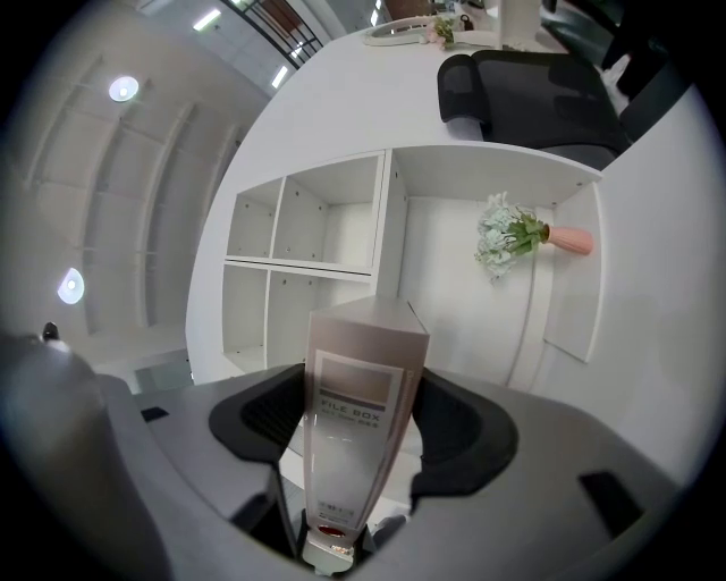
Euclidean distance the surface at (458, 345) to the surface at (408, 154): 0.567 metres
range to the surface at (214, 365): 1.178 metres
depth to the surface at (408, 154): 0.340 metres
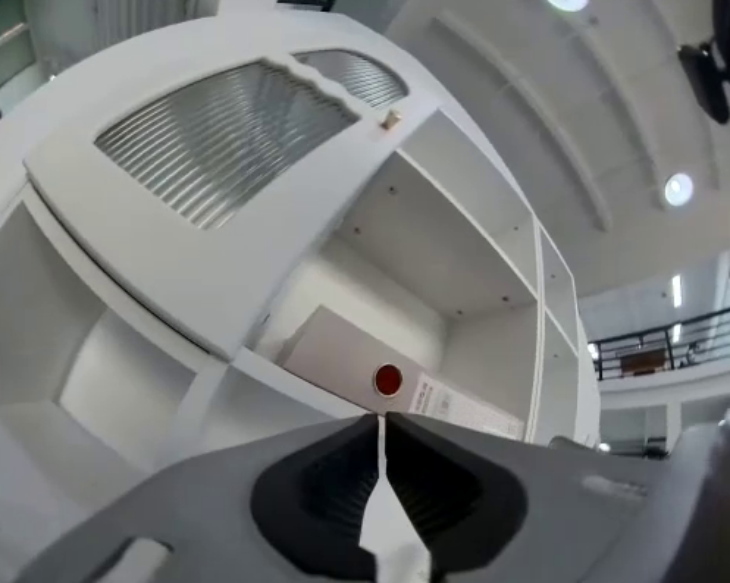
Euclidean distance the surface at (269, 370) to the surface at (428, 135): 0.650 metres
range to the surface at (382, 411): 0.173 metres
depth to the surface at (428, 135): 0.521 metres
